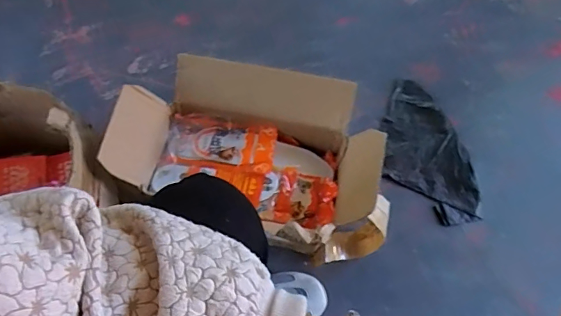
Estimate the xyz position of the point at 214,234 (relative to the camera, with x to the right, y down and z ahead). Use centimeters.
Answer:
(-4.5, 5.3, 30.1)

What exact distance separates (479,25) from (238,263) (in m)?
0.957

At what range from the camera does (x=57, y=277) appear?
23.8 cm

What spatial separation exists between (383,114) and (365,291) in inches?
14.01

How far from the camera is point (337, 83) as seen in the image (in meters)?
0.661

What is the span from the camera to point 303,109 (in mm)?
675

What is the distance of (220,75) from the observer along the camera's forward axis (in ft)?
2.160

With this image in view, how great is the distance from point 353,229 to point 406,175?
0.487 ft

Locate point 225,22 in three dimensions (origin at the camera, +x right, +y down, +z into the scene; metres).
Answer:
(-0.128, -0.314, 1.017)

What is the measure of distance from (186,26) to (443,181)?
0.637 metres

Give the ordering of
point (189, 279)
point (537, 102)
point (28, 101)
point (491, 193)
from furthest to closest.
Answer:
point (537, 102) → point (491, 193) → point (28, 101) → point (189, 279)

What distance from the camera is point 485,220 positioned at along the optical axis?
2.646ft

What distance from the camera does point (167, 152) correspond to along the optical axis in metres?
0.691

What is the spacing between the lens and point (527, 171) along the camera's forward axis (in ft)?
2.850

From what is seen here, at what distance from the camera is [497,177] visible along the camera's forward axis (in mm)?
852

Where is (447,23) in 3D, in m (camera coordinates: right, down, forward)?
(0.388, -0.313, 1.017)

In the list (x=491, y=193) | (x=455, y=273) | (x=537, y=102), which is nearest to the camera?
(x=455, y=273)

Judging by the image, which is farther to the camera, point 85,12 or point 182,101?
point 85,12

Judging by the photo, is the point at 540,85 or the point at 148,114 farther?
the point at 540,85

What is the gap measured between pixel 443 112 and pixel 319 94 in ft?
1.176

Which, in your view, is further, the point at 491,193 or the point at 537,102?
the point at 537,102

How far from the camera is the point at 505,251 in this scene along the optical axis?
2.547 ft

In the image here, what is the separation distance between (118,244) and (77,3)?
2.819 ft
